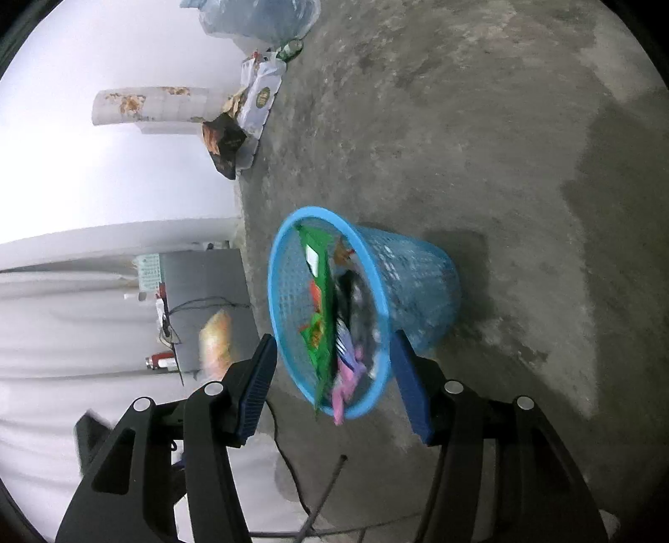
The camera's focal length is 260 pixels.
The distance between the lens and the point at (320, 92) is 58.4 cm.
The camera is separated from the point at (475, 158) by 30.7 cm.
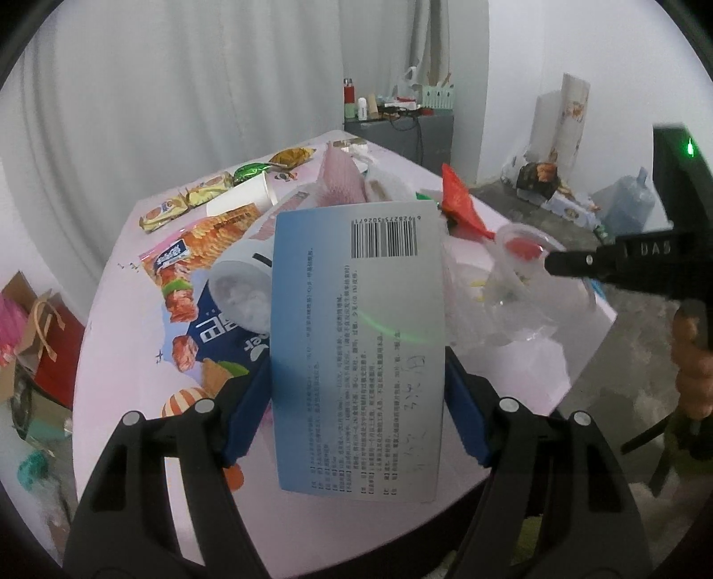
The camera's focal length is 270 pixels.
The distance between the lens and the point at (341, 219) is 11.3 cm.
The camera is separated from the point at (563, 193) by 115.0 cm.
